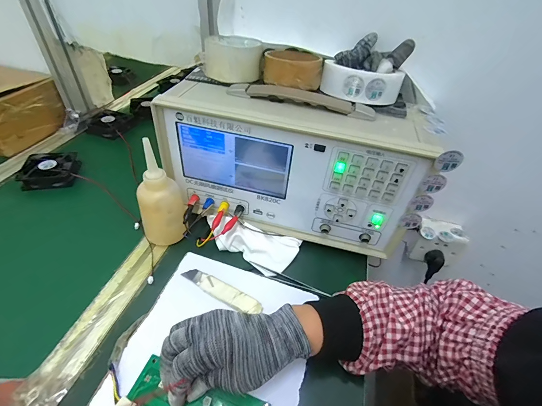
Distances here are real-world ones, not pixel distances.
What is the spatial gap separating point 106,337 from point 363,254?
35.7 cm

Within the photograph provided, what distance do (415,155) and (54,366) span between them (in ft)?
1.476

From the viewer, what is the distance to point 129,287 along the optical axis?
0.377 m

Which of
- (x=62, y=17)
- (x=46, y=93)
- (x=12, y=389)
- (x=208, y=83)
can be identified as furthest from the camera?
(x=46, y=93)

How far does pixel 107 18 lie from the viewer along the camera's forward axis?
0.509 m

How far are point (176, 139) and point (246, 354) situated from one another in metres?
0.281

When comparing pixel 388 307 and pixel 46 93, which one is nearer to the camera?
pixel 388 307

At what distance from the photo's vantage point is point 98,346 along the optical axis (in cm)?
32.2

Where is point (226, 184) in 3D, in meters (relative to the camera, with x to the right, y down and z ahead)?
(-0.065, -0.027, 0.418)

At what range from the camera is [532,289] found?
592mm

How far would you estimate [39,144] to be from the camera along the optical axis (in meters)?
0.593

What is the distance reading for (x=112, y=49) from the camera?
1.781ft

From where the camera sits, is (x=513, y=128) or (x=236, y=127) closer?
(x=236, y=127)

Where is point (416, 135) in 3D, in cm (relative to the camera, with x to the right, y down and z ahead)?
(17.1, -8.0, 33.4)

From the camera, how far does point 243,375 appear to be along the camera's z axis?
9.91 inches

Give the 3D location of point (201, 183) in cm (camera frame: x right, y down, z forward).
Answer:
(-10.6, -2.9, 42.9)

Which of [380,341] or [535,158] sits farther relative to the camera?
[535,158]

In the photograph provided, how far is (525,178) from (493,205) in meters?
0.083

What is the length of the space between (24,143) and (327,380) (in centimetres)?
68.6

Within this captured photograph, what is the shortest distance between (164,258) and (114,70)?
71.8 cm

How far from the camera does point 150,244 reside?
422 millimetres

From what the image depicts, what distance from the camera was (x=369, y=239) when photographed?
414 millimetres

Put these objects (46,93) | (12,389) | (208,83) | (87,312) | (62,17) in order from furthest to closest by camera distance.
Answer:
(46,93), (62,17), (208,83), (87,312), (12,389)
